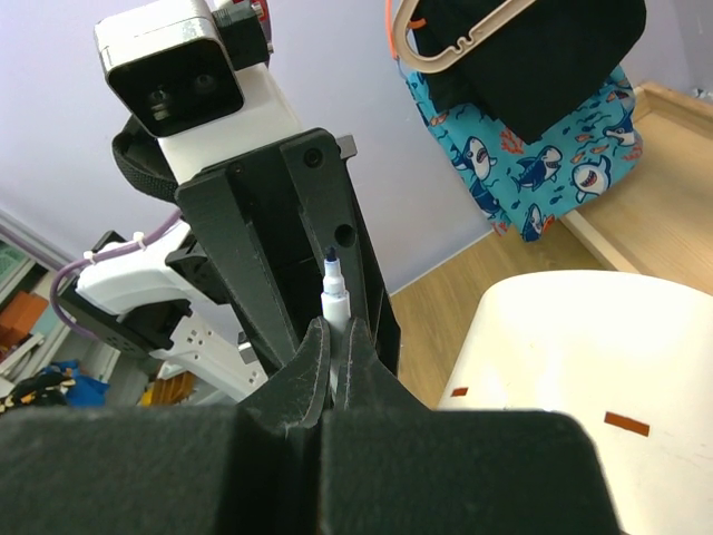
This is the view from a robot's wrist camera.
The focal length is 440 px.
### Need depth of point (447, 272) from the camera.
About 31.8 inches.

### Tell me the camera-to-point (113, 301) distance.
About 17.3 inches.

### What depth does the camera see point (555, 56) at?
About 17.4 inches.

